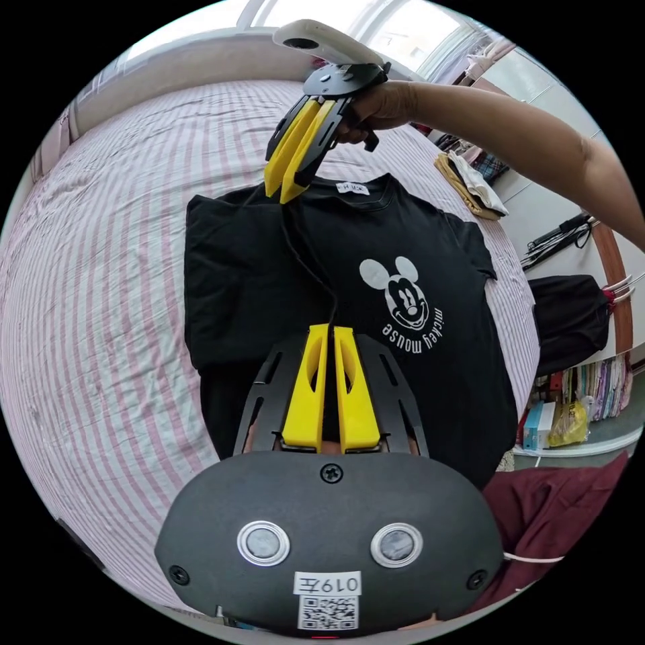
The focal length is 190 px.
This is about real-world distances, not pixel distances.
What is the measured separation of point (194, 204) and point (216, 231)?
0.086 metres

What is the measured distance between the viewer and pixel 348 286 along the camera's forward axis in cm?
29.2

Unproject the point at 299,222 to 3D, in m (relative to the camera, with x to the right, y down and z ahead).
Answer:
(-0.043, -0.175, 0.288)

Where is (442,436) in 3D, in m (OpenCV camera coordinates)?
(0.225, 0.209, 0.289)

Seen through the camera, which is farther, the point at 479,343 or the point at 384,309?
the point at 479,343

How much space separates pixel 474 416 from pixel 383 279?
37.5 cm

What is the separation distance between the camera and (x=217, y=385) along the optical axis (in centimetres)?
20.2

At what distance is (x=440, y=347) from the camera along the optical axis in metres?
0.328

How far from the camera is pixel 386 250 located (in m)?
0.340

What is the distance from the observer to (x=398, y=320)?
0.306m

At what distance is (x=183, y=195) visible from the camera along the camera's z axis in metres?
0.244

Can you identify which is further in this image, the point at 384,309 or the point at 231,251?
the point at 384,309

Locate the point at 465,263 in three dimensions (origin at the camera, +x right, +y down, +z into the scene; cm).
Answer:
(40.3, -18.6, 44.2)

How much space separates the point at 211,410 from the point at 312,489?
0.206 metres

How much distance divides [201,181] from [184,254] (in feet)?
0.609

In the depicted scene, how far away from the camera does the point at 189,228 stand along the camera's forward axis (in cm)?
23.5

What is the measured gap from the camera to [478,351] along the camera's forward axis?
0.372m

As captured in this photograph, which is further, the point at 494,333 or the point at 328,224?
the point at 494,333

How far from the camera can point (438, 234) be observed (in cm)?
43.0

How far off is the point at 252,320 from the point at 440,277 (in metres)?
0.400

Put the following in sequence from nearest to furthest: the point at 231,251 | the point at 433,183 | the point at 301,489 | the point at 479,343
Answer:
the point at 301,489 < the point at 231,251 < the point at 479,343 < the point at 433,183

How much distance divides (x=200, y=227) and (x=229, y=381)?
0.243 metres

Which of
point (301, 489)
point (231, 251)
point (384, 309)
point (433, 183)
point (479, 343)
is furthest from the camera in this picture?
point (433, 183)
